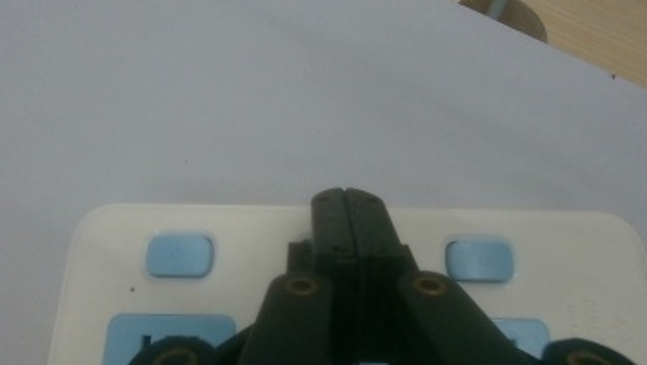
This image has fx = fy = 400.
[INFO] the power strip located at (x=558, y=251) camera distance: 11.4 cm
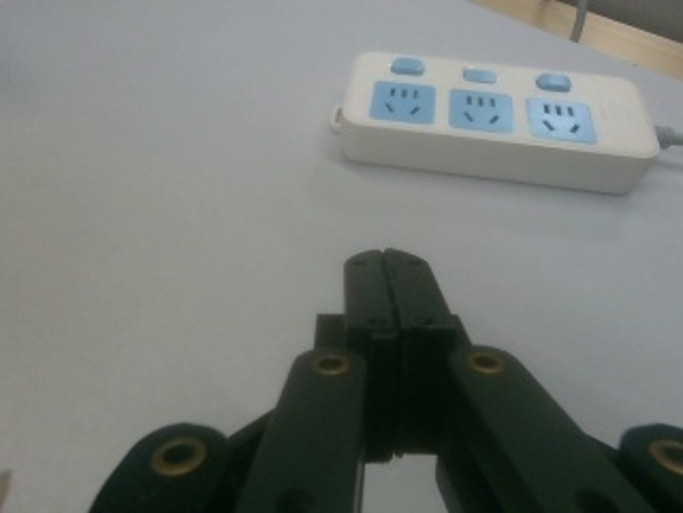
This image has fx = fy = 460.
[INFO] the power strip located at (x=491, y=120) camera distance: 24.3 cm
